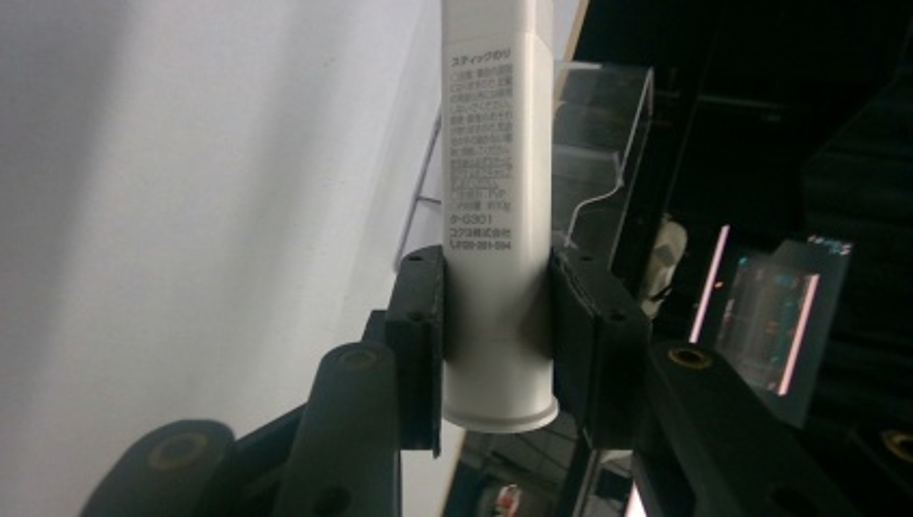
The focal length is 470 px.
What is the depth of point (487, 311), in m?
0.086
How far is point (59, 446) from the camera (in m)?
0.122
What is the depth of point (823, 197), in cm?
162.0
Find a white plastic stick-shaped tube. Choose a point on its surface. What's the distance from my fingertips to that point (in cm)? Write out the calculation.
Where the fingertips would meet: pixel (492, 285), depth ≈ 11.2 cm
White plastic stick-shaped tube: pixel (496, 115), depth ≈ 8.1 cm
Forward = object depth − fingertip depth = 8.1 − 11.2 = -3.1 cm
Right of the fingertips ≈ -0.2 cm
Down from the fingertips ≈ -3.1 cm
Straight-line distance = √(forward² + right² + down²) = √((-3.1)² + (-0.2)² + (-3.1)²) = 4.4 cm
